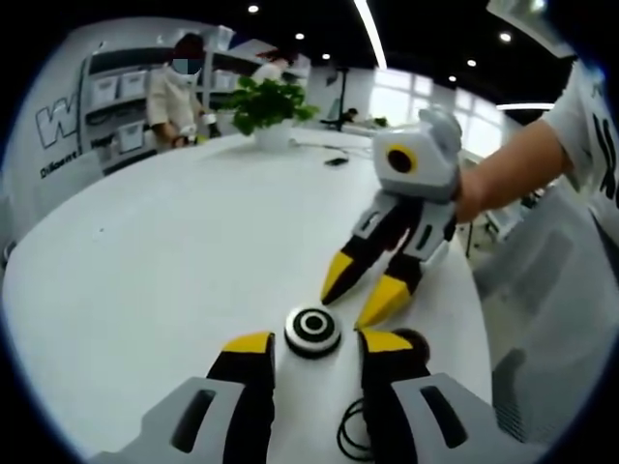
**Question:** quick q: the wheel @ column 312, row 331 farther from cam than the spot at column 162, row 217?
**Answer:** No

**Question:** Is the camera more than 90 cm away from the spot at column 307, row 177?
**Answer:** No

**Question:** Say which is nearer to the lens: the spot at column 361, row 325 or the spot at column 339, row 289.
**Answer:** The spot at column 361, row 325

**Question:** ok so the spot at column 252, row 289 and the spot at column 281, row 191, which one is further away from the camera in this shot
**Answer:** The spot at column 281, row 191

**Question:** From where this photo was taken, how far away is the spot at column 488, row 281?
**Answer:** 21.4 cm

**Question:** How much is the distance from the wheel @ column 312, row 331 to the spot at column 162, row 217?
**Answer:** 31.6 cm

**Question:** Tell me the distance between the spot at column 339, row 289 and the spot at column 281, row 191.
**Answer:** 26.8 cm

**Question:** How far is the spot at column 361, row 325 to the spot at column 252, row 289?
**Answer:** 10.8 cm

